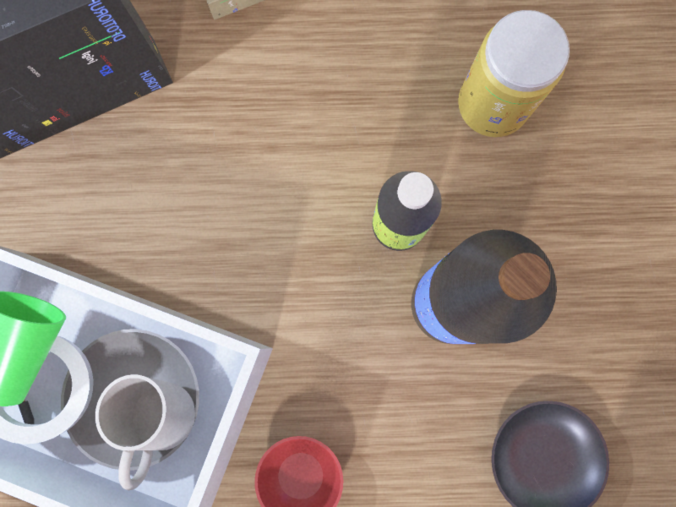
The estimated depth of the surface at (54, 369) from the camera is 742 millimeters.
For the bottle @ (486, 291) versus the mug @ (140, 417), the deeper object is the mug.
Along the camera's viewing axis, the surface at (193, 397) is 709 millimeters out.
